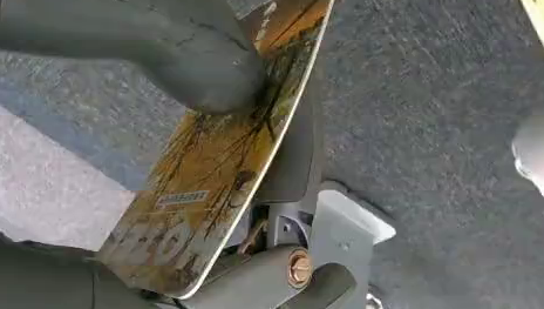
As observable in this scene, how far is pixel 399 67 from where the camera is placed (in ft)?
3.24

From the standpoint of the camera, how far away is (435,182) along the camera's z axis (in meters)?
1.22

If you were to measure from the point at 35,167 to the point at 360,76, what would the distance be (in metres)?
0.89

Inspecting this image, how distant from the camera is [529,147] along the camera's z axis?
2.153ft

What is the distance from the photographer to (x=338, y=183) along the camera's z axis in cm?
125.1

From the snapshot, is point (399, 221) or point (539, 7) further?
point (399, 221)

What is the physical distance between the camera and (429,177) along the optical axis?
1.22m

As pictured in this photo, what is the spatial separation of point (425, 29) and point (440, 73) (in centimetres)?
10.7

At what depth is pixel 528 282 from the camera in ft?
4.93

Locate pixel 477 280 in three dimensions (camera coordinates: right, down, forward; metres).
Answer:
(0.602, 0.370, 1.524)

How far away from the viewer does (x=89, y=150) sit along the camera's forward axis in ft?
4.09

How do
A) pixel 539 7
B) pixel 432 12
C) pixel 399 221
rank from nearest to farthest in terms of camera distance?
pixel 539 7
pixel 432 12
pixel 399 221

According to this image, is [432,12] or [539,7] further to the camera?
[432,12]

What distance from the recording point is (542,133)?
64.4 centimetres

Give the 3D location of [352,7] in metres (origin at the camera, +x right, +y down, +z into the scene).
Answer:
(0.139, -0.257, 0.900)

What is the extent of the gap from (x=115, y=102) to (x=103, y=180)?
0.30 meters

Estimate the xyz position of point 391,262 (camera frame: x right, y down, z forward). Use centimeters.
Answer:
(34.4, 31.5, 150.2)

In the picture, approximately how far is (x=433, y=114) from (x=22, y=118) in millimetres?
936

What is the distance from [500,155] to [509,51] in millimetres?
284

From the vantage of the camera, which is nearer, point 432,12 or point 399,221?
point 432,12

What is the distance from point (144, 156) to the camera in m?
1.25

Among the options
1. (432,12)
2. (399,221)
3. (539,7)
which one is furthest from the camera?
(399,221)

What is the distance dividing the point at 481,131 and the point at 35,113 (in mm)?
999
